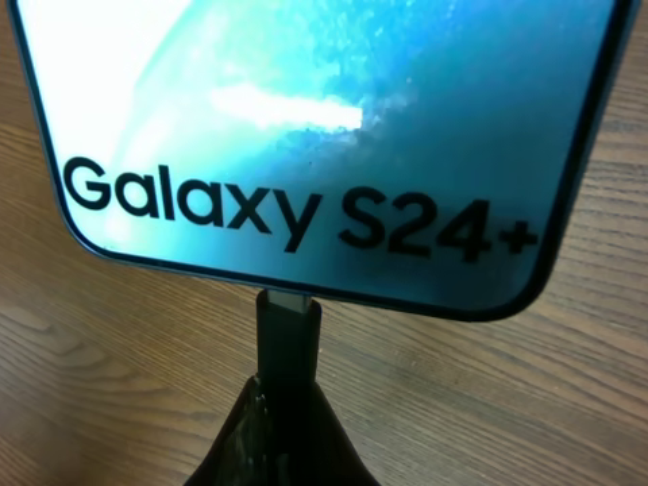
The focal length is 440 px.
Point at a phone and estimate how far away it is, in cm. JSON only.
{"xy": [327, 149], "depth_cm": 5.7}
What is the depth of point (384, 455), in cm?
29.6
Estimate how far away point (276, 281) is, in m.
0.07
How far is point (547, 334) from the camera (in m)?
0.27
